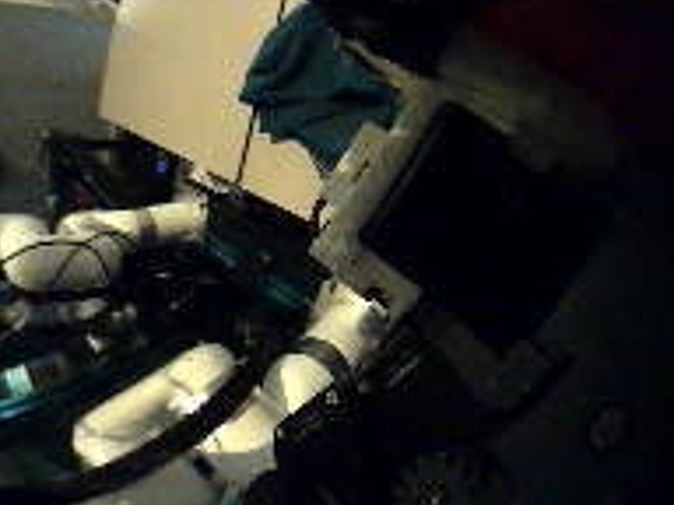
<question>From where the camera is, is the spot at (128, 222) the more distant one compared to the spot at (286, 36)?</question>
<answer>Yes.</answer>
<question>Depth estimate for the spot at (366, 78), please. Answer in inches.</question>
<answer>11.0</answer>
<question>distance from camera to the spot at (268, 149) (inches)?</question>
<answer>16.7</answer>
<question>Is the spot at (268, 268) farther from the camera than the spot at (317, 359)?</question>
<answer>Yes.</answer>
<question>Report the depth value at the spot at (54, 36). Answer in inches.</question>
<answer>25.3</answer>
